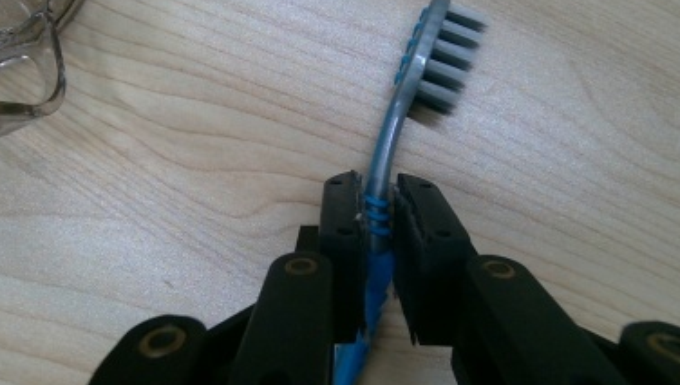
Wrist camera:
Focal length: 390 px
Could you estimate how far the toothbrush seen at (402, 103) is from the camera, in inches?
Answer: Depth: 4.1 in.
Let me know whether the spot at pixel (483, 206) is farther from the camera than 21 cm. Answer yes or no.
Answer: No
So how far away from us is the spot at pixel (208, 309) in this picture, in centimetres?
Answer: Close to 11.2 cm.
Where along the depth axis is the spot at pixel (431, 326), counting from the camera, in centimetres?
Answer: Roughly 7.8 cm from the viewpoint.
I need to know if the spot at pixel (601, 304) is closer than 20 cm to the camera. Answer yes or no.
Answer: Yes
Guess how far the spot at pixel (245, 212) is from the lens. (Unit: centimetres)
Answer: It's roughly 11.1 cm from the lens.
